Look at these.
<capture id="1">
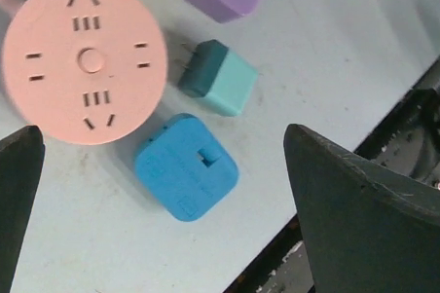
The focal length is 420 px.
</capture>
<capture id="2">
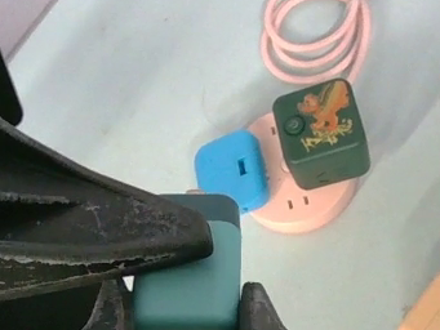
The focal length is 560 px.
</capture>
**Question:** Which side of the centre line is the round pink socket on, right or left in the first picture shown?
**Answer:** left

